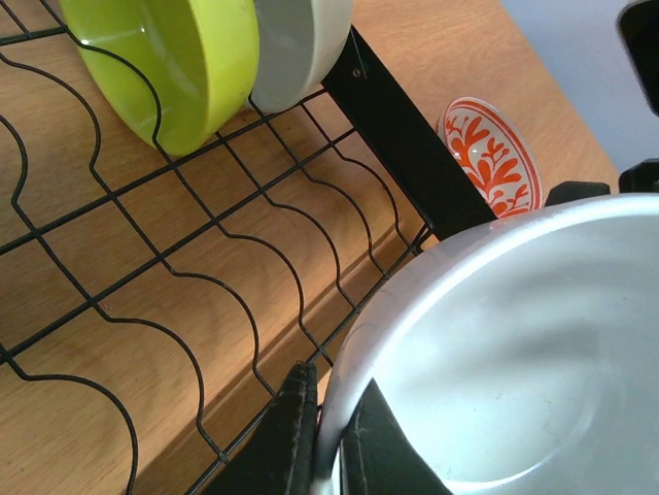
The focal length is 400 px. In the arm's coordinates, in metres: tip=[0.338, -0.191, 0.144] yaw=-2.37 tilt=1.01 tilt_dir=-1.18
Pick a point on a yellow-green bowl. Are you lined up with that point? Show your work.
Yellow-green bowl: pixel (181, 51)
Where the gripper would land if lowered straight down: (200, 410)
Gap right in the picture ≈ -0.046 m
Gap up in the picture ≈ 0.179 m
Picture right, in the arm's axes = (cos(yaw), sin(yaw)) = (cos(-2.37), sin(-2.37)) = (-0.717, -0.697)
Picture up, in the arm's axes = (-sin(yaw), cos(yaw)) = (0.697, -0.717)
Move = gap right × picture right + gap up × picture up = -0.046 × (-0.717, -0.697) + 0.179 × (0.697, -0.717) = (0.158, -0.096) m
Goal = tip + move = (0.338, -0.191) + (0.158, -0.096) = (0.496, -0.287) m
Distance to move = √(0.158² + (-0.096)²) = 0.185 m
Lined up (within 0.02 m)? 0.185 ≥ 0.02, so no
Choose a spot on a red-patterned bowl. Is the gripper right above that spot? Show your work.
Red-patterned bowl: pixel (486, 144)
Where the gripper would land if lowered straight down: (200, 410)
Gap right in the picture ≈ 0.214 m
Gap up in the picture ≈ 0.230 m
Picture right, in the arm's axes = (cos(yaw), sin(yaw)) = (cos(-2.37), sin(-2.37)) = (-0.717, -0.697)
Picture up, in the arm's axes = (-sin(yaw), cos(yaw)) = (0.697, -0.717)
Move = gap right × picture right + gap up × picture up = 0.214 × (-0.717, -0.697) + 0.230 × (0.697, -0.717) = (0.007, -0.314) m
Goal = tip + move = (0.338, -0.191) + (0.007, -0.314) = (0.345, -0.505) m
Distance to move = √(0.007² + (-0.314)²) = 0.314 m
Lined up (within 0.02 m)? 0.314 ≥ 0.02, so no
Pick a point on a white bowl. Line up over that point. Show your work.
White bowl: pixel (509, 348)
Where the gripper would land if lowered straight down: (200, 410)
Gap right in the picture ≈ 0.058 m
Gap up in the picture ≈ 0.014 m
Picture right, in the arm's axes = (cos(yaw), sin(yaw)) = (cos(-2.37), sin(-2.37)) = (-0.717, -0.697)
Picture up, in the arm's axes = (-sin(yaw), cos(yaw)) = (0.697, -0.717)
Move = gap right × picture right + gap up × picture up = 0.058 × (-0.717, -0.697) + 0.014 × (0.697, -0.717) = (-0.032, -0.050) m
Goal = tip + move = (0.338, -0.191) + (-0.032, -0.050) = (0.306, -0.241) m
Distance to move = √((-0.032)² + (-0.050)²) = 0.059 m
Lined up to begin with (within 0.02 m)? 0.059 ≥ 0.02, so no
